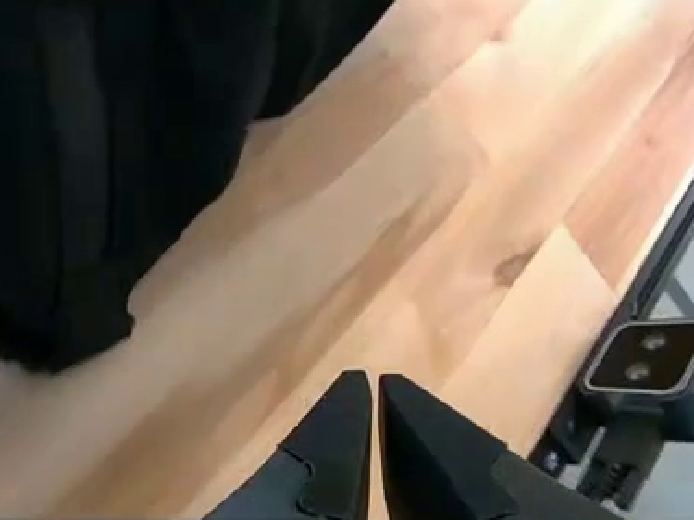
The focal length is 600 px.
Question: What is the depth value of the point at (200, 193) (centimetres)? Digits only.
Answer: 19.2

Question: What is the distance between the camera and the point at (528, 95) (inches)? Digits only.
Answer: 11.8

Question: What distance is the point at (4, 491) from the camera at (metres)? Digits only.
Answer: 0.159

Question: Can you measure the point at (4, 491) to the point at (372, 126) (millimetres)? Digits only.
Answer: 182

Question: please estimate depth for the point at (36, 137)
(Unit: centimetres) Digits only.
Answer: 14.2

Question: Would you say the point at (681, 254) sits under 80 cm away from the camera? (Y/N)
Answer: Y.

